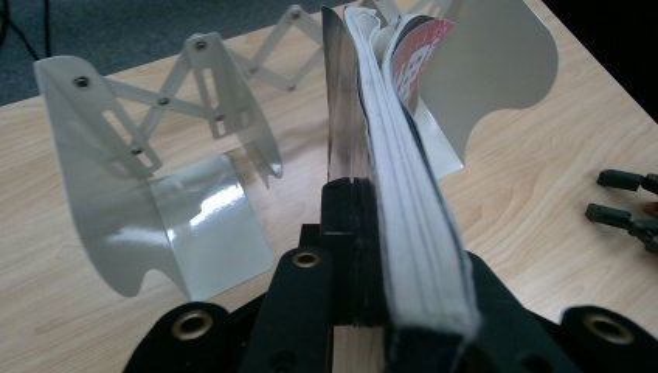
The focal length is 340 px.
What's the depth to the surface at (450, 204)? Reply in plain English. -> The z-distance from the camera to the surface at (450, 204) is 38.6 cm.
What's the as-the-crow-flies distance from the surface at (450, 204) to the surface at (278, 191)? Reply in plain English. -> From the surface at (450, 204) to the surface at (278, 191) it is 19.6 cm.
camera to the surface at (278, 191) distance pls
Reply in plain English. -> The depth of the surface at (278, 191) is 36.1 cm.
Of the surface at (87, 176) and the surface at (190, 30), which sits deeper in the scene? Reply in plain English. -> Between the surface at (190, 30) and the surface at (87, 176), the one that lies farther from the camera is the surface at (190, 30).
Tell me how far into the scene the surface at (78, 252) sits, measured from the camera. Reply in plain English. -> The camera sees the surface at (78, 252) at a depth of 31.1 cm.
Which has more distance from the camera: the surface at (50, 165) or the surface at (610, 92)? Reply in plain English. -> In terms of distance to the camera, between the surface at (610, 92) and the surface at (50, 165) the larger belongs to the surface at (610, 92).
what's the real distance the surface at (78, 252) to the surface at (190, 30)
Reply in plain English. -> From the surface at (78, 252) to the surface at (190, 30) it is 109.3 cm.
